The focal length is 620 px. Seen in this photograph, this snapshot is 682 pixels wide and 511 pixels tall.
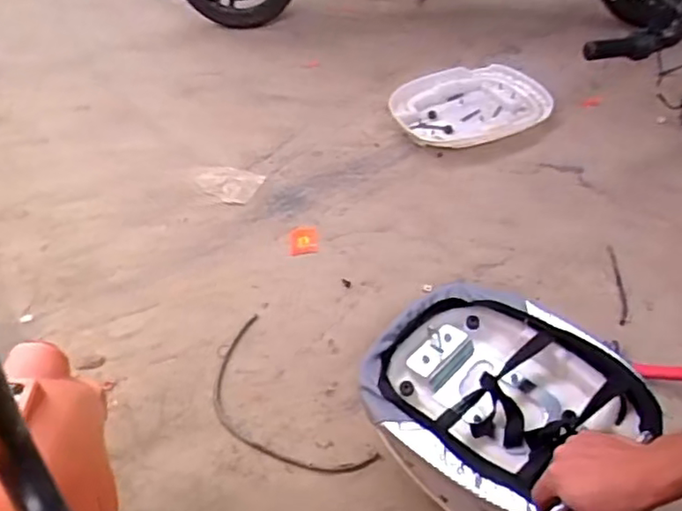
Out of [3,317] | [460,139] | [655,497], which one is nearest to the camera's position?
[655,497]

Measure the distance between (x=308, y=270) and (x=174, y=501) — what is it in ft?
1.511

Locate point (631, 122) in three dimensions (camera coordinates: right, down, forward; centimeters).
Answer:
(66.4, -30.3, 142.7)

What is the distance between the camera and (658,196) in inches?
49.55

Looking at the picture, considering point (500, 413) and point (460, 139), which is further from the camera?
point (460, 139)

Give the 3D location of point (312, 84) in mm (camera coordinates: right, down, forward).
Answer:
(-72, -430, 1566)

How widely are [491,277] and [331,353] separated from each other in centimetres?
32.5

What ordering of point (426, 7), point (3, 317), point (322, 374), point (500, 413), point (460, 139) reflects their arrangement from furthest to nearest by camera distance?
1. point (426, 7)
2. point (460, 139)
3. point (3, 317)
4. point (322, 374)
5. point (500, 413)

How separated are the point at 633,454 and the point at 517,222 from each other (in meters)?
0.714

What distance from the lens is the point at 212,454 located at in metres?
0.888

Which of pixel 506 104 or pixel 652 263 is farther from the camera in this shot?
pixel 506 104

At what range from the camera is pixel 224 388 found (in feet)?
3.198

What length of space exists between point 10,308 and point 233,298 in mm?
393

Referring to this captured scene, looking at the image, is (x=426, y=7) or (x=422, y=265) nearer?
(x=422, y=265)

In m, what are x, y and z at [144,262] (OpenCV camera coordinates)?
(-0.367, 0.012, 1.163)

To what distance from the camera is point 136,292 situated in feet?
3.665

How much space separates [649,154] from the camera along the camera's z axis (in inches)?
53.60

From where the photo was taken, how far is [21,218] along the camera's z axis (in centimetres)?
126.5

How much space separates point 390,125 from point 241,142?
347 millimetres

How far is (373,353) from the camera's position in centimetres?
86.6

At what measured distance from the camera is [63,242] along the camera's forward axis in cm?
121.2

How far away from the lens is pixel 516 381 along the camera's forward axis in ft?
2.715

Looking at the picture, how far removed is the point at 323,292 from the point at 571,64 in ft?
3.477
